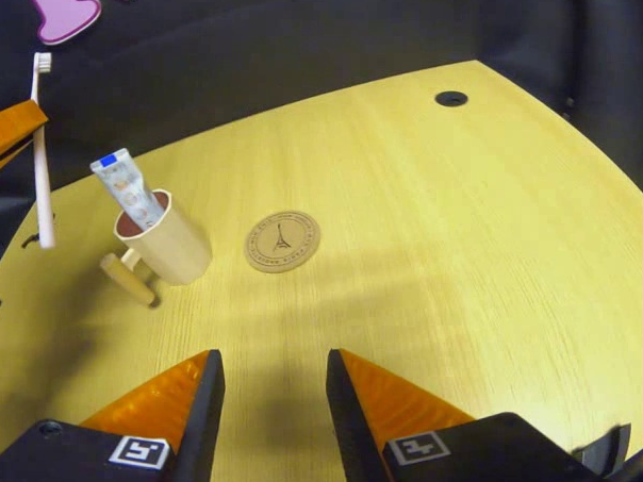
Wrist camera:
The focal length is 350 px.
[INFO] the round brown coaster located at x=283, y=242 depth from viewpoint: 38.8 cm
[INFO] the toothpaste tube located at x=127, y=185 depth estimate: 30.5 cm
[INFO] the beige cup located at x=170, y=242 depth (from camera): 33.9 cm
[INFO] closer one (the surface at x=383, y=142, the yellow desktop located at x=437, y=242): The yellow desktop located at x=437, y=242
